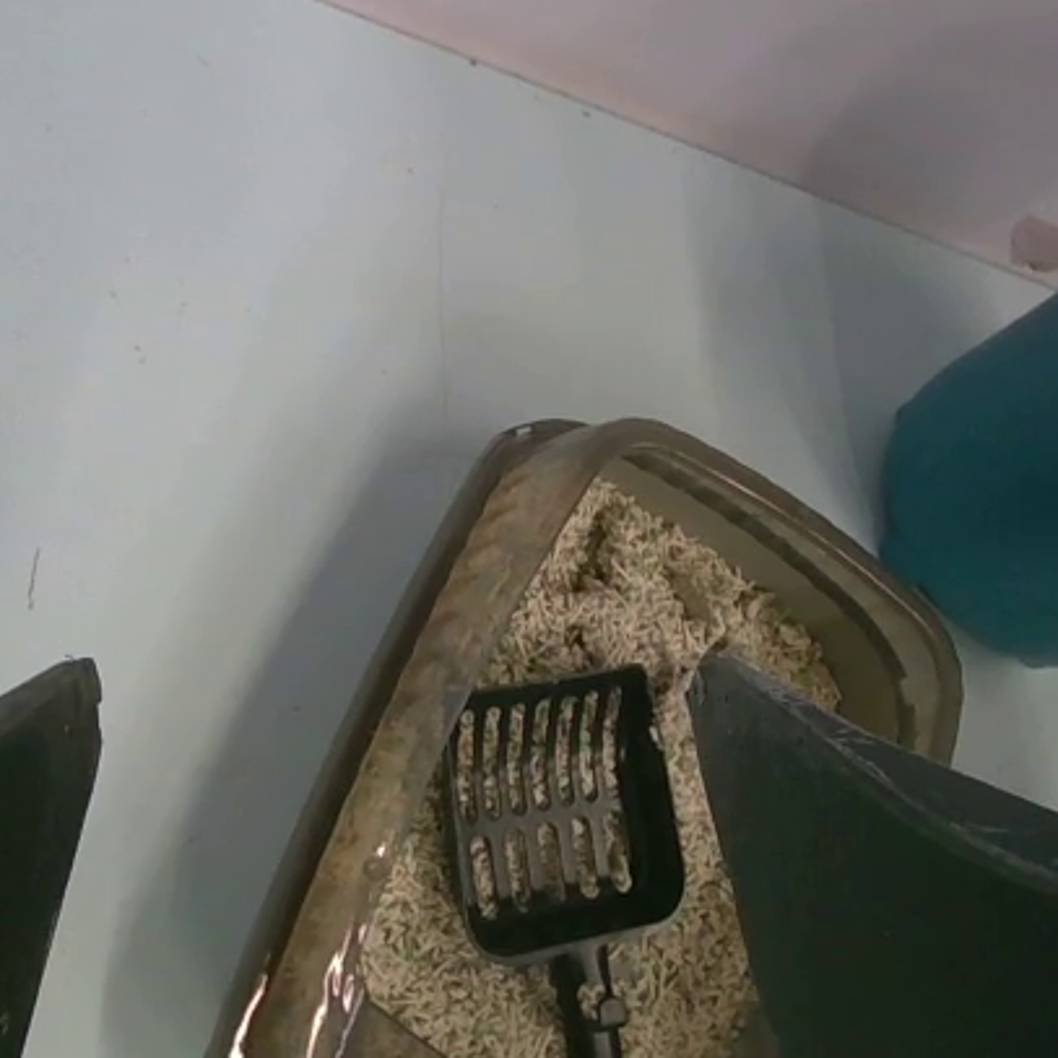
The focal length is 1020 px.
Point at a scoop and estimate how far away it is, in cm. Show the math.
Pixel: (560, 788)
Opposite edges: (470, 931), (678, 900)
Size in the image = √((678 - 470)² + (931 - 900)²) = 210 px
True size ≈ 9.4 cm
Depth = focal length · true size / size in the image = 1020 · 9.4 / 210 = 45.7 cm
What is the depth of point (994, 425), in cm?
56.4
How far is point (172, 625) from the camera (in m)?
0.436
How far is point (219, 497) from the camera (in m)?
0.467
